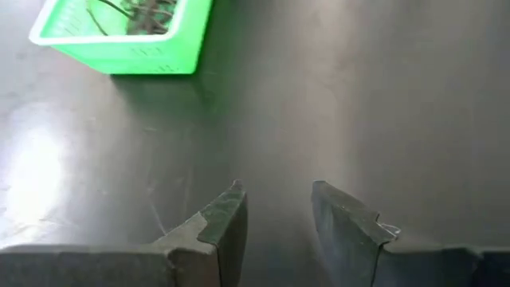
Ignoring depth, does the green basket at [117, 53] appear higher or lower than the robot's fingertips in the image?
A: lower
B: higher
B
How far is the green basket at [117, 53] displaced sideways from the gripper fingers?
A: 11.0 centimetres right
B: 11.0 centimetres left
B
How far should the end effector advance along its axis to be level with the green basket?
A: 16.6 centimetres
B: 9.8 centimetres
B
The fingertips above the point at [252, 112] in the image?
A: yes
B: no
B
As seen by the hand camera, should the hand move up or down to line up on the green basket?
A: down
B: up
B
